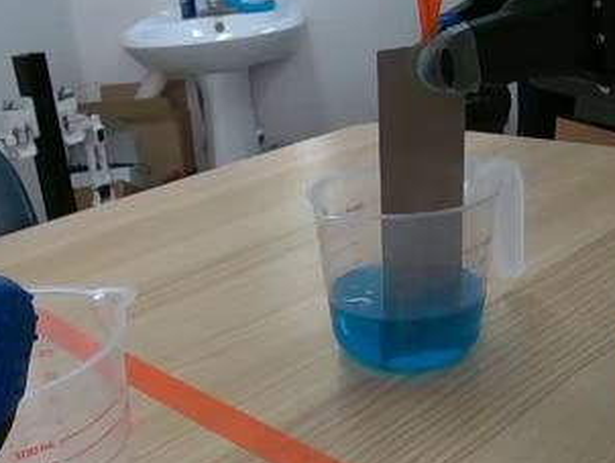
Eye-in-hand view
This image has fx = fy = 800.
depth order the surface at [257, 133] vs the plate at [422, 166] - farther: The surface at [257, 133].
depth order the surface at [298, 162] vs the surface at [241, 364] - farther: The surface at [298, 162].
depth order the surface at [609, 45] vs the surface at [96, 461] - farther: The surface at [609, 45].
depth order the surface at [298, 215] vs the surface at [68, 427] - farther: The surface at [298, 215].
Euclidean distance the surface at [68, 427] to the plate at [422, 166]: 0.213 m.
